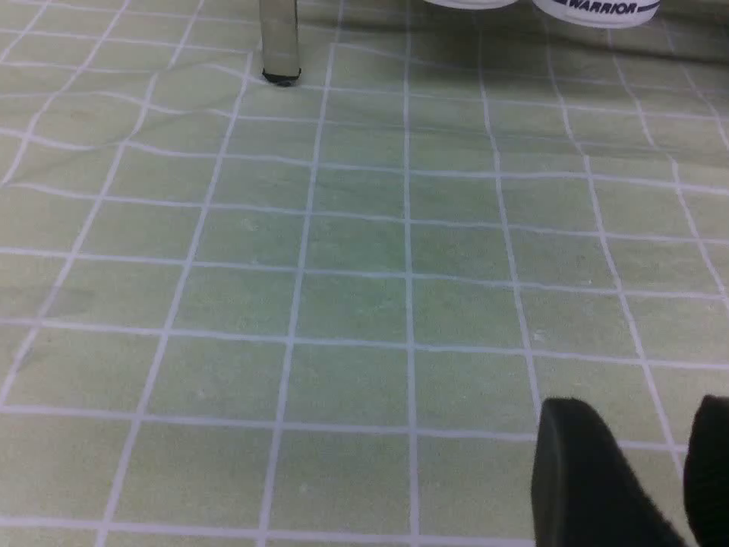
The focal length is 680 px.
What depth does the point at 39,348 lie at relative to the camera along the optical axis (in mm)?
263

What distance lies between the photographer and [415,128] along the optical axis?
38.7 centimetres

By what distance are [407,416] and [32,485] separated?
0.417ft

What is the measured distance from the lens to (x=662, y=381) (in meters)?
0.273

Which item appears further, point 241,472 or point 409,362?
point 409,362

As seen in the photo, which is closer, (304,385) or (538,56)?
(304,385)

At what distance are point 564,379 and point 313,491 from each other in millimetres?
109

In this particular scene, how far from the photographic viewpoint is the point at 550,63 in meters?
0.453

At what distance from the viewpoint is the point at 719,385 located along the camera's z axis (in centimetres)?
27.3

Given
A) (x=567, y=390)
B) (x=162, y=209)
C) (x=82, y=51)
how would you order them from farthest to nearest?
(x=82, y=51) > (x=162, y=209) > (x=567, y=390)

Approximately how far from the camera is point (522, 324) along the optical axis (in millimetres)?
289

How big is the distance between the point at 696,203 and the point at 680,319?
8.9cm

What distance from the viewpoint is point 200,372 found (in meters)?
0.260

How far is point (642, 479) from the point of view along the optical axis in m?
0.241

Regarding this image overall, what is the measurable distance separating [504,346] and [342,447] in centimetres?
8.2

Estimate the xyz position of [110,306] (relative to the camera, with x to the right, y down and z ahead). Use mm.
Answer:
(-103, 13, 280)

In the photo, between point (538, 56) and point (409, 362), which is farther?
point (538, 56)

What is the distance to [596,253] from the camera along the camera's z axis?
0.325 m

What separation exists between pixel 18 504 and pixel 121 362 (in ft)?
0.196

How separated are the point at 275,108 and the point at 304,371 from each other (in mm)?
185

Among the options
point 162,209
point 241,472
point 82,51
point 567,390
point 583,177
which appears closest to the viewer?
point 241,472

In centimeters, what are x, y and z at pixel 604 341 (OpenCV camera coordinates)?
(10.0, 2.8, 28.5)

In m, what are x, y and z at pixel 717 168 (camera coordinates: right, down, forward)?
(0.194, -0.058, 0.375)
